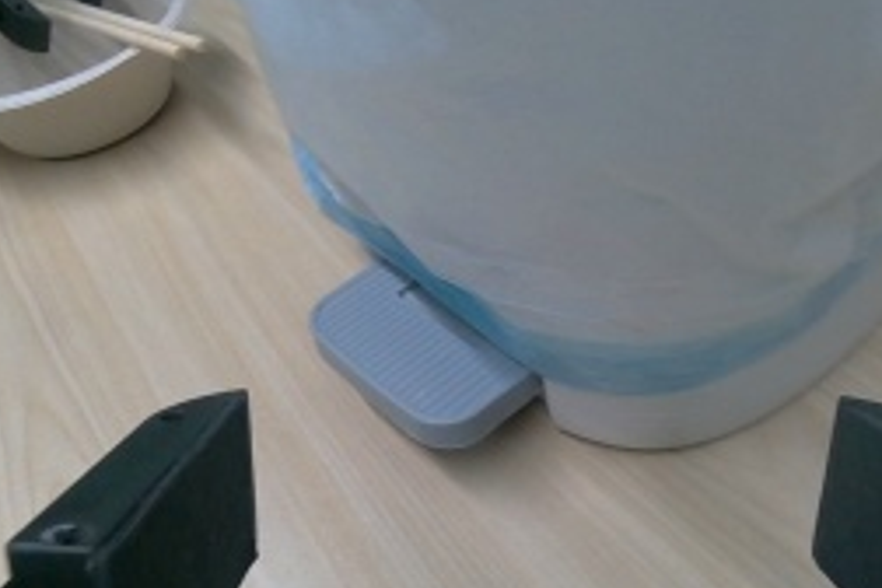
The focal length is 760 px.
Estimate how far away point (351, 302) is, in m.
0.218
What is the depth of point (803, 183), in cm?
12.9
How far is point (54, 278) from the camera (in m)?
0.296
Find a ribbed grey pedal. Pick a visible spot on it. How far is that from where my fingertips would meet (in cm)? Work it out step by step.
Where the fingertips would meet: at (520, 436), depth ~ 11.2 cm
Ribbed grey pedal: at (442, 386), depth ~ 19.6 cm
Forward = object depth - fingertip depth = 19.6 - 11.2 = 8.4 cm
Right of the fingertips ~ -1.3 cm
Down from the fingertips ~ -0.7 cm
Distance = sqrt(forward**2 + right**2 + down**2) = sqrt(8.4**2 + (-1.3)**2 + (-0.7)**2) = 8.5 cm
